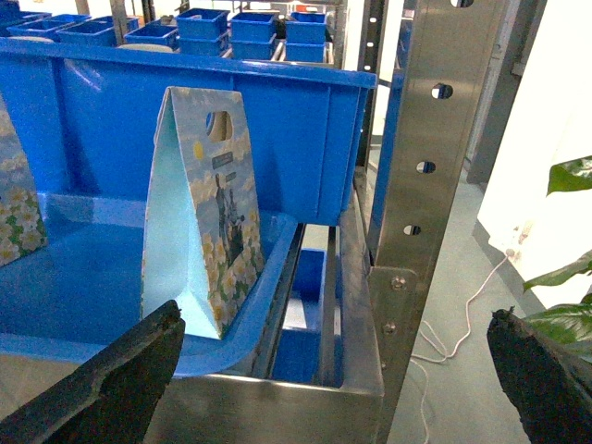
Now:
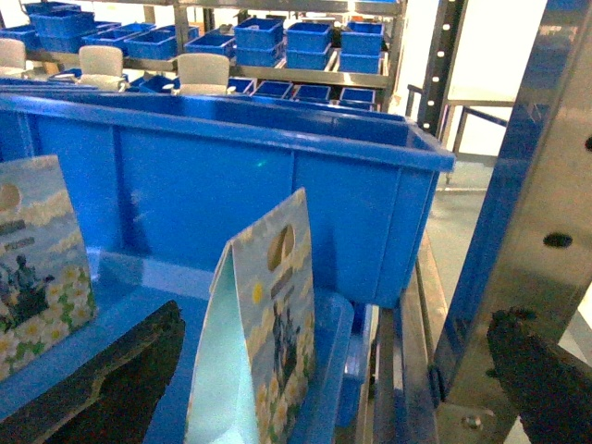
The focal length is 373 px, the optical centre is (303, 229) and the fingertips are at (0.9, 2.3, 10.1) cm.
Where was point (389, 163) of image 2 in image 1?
[321, 81]
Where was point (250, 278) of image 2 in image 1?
[190, 133]
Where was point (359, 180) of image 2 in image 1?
[295, 101]
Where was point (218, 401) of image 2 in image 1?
[172, 262]
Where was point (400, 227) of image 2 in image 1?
[334, 144]
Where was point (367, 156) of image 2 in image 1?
[301, 77]
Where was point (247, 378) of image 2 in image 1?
[192, 221]
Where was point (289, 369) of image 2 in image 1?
[235, 250]
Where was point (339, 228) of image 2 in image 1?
[280, 148]
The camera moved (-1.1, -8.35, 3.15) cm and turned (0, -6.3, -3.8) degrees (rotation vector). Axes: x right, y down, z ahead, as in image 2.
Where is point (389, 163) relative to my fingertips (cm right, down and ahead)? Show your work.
Match in image 1: (321, 81)
Lens distortion: small
Without the rotation = (321, 81) rotated by (0, 6.3, 3.8) degrees = (372, 82)
Parallax in y = 82 - 163 = -81 px
Pixels from centre = 82 - 229 = -147 px
Depth = (focal length * move down - pixels from centre * move ahead) / parallax = (373 * (-8.35) - (-147) * 3.15) / (-81) = (-3114.55 - (-463.05)) / (-81) = -2651.5 / (-81) = 32.7 cm
Right of the camera = (x - centre x) * depth / focal length = (389 - 303) * 32.7 / 373 = 7.5 cm
Down from the camera = (y - centre y) * depth / focal length = (163 - 229) * 32.7 / 373 = -5.8 cm
Offset = (right, down, depth) - fingertips = (7.5, -5.8, 32.7) - (0.9, 2.3, 10.1) = (6.6, -8.1, 22.6) cm
Between the fingers? no
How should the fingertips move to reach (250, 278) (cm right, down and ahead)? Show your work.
Match in image 1: (190, 133)
Lens distortion: small
Without the rotation = (190, 133) rotated by (0, 6.3, 3.8) degrees = (240, 130)
Parallax in y = 130 - 278 = -148 px
Pixels from centre = 130 - 229 = -99 px
Depth = (focal length * move down - pixels from centre * move ahead) / parallax = (373 * (-8.35) - (-99) * 3.15) / (-148) = (-3114.55 - (-311.85)) / (-148) = -2802.7 / (-148) = 18.9 cm
Right of the camera = (x - centre x) * depth / focal length = (250 - 303) * 18.9 / 373 = -2.7 cm
Down from the camera = (y - centre y) * depth / focal length = (278 - 229) * 18.9 / 373 = 2.5 cm
Offset = (right, down, depth) - fingertips = (-2.7, 2.5, 18.9) - (0.9, 2.3, 10.1) = (-3.6, 0.2, 8.8) cm
Between the fingers? no
